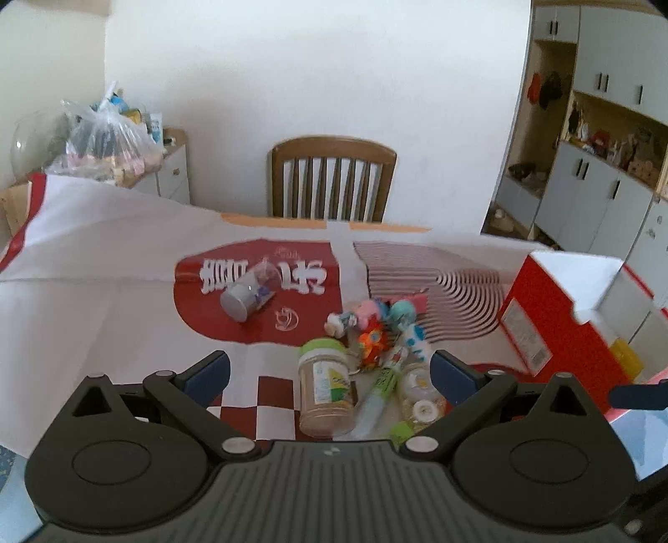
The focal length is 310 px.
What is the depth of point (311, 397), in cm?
22.8
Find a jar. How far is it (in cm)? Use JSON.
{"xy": [325, 415], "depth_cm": 21.5}
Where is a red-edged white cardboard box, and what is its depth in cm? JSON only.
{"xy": [567, 306], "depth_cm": 25.4}
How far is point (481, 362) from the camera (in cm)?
30.9
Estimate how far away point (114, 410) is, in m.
0.062
